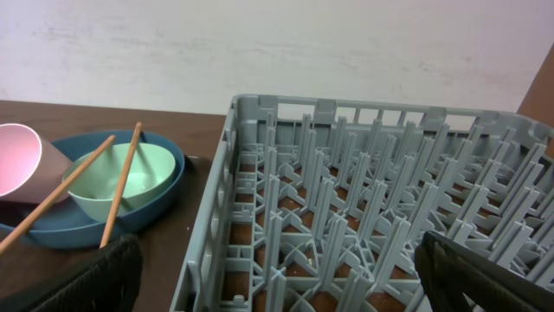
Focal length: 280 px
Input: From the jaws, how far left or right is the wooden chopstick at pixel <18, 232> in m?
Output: left: 0.212 m
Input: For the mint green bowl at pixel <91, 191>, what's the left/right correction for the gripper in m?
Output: left: 0.225 m
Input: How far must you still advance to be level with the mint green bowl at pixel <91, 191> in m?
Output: 0.217 m
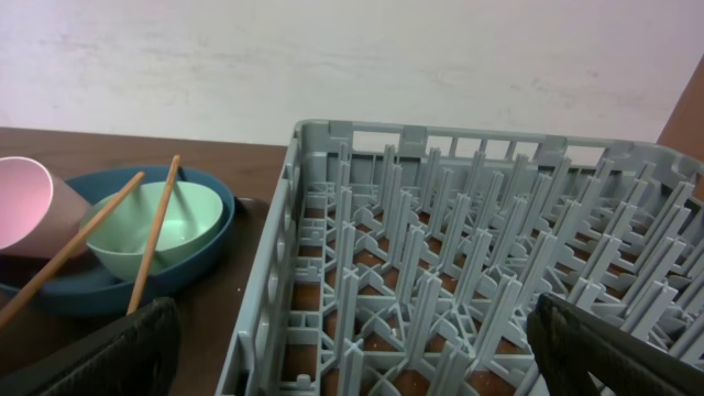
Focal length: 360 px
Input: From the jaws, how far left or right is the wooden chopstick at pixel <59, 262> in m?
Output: left: 0.212 m
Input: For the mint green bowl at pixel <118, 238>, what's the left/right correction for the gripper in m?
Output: left: 0.225 m
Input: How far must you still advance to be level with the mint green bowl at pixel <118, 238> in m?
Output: 0.223 m
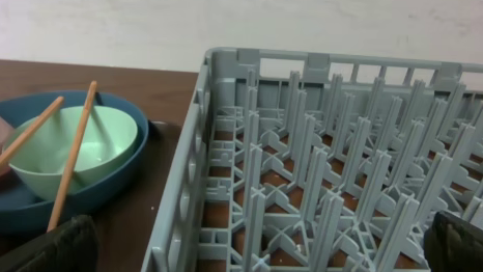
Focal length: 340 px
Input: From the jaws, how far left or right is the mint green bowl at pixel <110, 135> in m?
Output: left: 0.165 m
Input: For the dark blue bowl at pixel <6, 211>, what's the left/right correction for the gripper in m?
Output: left: 0.187 m
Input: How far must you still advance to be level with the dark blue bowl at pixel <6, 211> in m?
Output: 0.124 m
